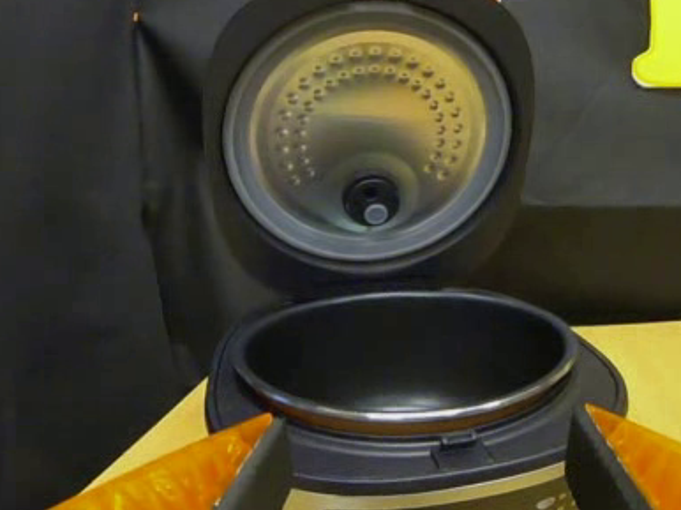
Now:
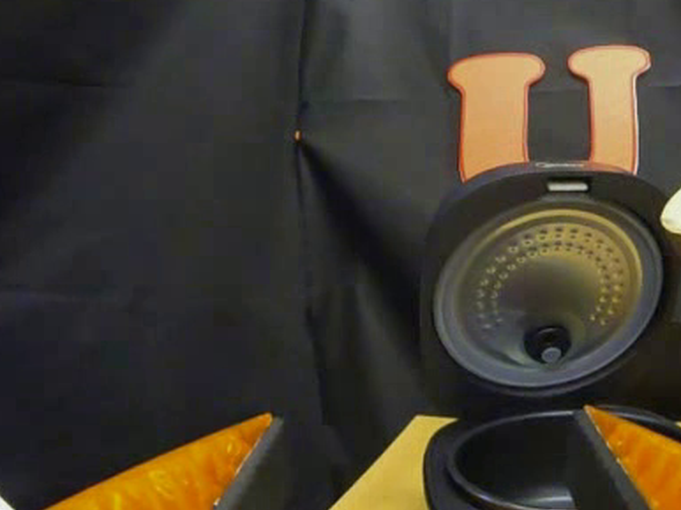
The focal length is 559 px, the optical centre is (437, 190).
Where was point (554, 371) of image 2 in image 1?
[384, 240]
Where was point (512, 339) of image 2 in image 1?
[329, 198]
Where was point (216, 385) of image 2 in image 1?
[51, 300]
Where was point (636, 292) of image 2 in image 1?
[478, 140]
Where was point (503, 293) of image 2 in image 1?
[314, 135]
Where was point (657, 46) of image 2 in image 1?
out of view
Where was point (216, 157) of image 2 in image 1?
[48, 46]
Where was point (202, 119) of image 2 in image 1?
[36, 6]
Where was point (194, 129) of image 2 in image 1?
[28, 17]
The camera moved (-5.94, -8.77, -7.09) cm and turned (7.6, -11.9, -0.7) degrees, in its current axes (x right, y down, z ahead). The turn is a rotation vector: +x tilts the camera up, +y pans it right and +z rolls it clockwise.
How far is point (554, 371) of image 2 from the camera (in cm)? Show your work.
In image 1: (384, 240)
Lens distortion: too large to triangulate
Depth ≈ 46.2 cm
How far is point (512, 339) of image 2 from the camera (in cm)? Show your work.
In image 1: (329, 198)
Lens distortion: too large to triangulate
Depth ≈ 46.0 cm
